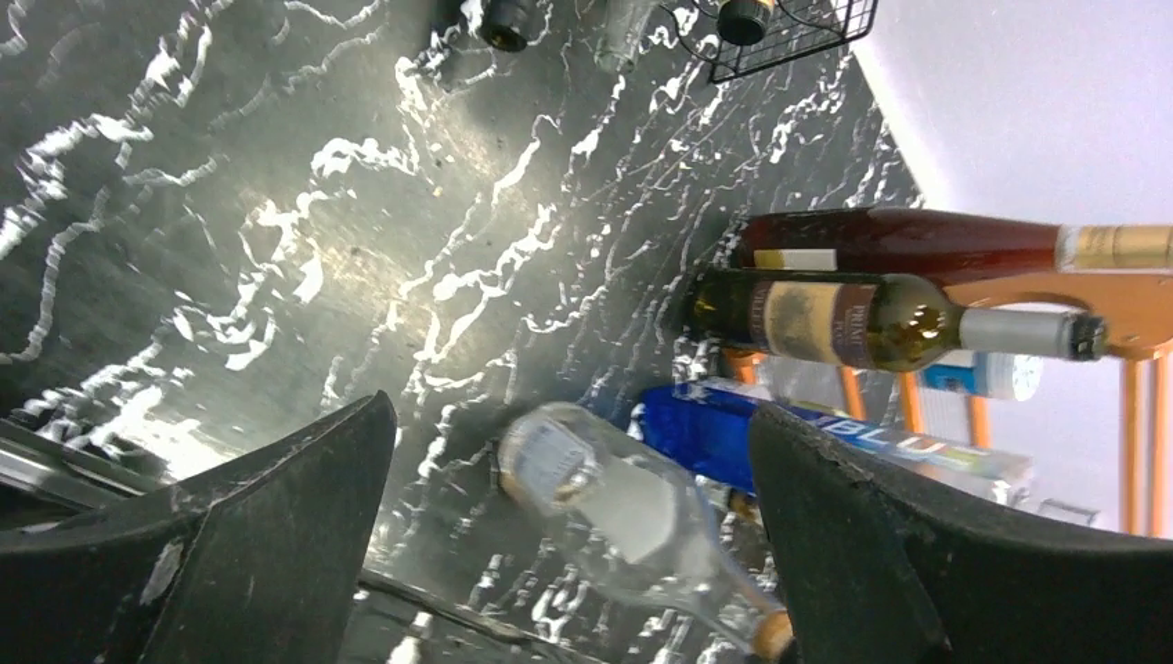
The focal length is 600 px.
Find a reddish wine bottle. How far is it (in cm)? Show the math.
Location: (950, 248)
Opposite edges: (954, 282), (958, 213)
Apparent span = sqrt((958 - 954)**2 + (282 - 213)**2) = 69 px
Physical span ~ 5.2 cm
Depth = focal length * physical span / apparent span = 600 * 5.2 / 69 = 45.2 cm
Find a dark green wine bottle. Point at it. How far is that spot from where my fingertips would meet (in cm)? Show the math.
Where the fingertips would meet: pixel (566, 409), depth ~ 14.9 cm
Dark green wine bottle: pixel (869, 321), depth ~ 41.7 cm
Ahead = object depth - fingertip depth = 41.7 - 14.9 = 26.8 cm
Right of the fingertips ~ 20.8 cm
Down from the fingertips ~ -2.9 cm
Distance = sqrt(ahead**2 + right**2 + down**2) = sqrt(26.8**2 + 20.8**2 + (-2.9)**2) = 34.0 cm
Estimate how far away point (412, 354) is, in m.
0.398
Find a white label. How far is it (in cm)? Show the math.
Location: (800, 259)
Opposite edges: (754, 260), (836, 260)
Apparent span = 836 - 754 = 82 px
Physical span ~ 7.6 cm
Depth = focal length * physical span / apparent span = 600 * 7.6 / 82 = 55.6 cm
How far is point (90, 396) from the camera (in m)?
0.297
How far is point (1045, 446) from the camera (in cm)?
82.9
